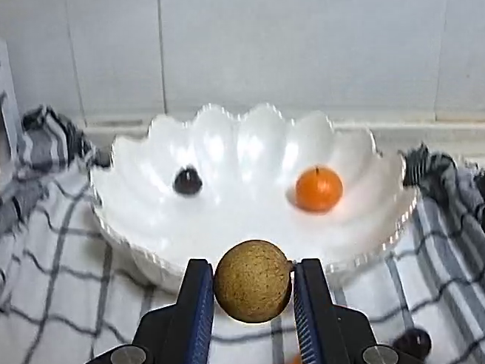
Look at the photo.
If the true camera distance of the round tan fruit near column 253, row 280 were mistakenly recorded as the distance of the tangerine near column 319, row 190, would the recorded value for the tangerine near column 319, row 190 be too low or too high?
too low
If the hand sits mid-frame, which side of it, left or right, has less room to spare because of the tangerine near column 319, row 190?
right
